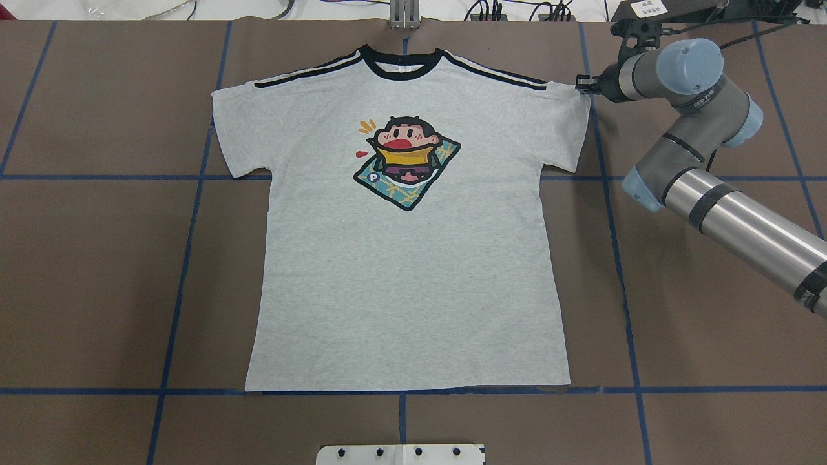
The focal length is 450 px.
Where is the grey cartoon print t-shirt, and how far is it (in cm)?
(406, 244), 84.5 cm
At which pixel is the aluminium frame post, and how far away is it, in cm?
(403, 14), 99.7 cm
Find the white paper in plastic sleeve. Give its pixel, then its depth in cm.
(101, 10), 116.2 cm
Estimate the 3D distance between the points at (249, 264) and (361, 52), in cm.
51.4
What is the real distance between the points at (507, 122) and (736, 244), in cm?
47.4
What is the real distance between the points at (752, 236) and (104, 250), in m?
1.041
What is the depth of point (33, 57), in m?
0.985
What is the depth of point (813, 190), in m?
0.897
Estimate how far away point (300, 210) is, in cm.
86.7
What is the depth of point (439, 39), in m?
1.023
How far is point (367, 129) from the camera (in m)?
0.932
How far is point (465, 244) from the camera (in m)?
0.846
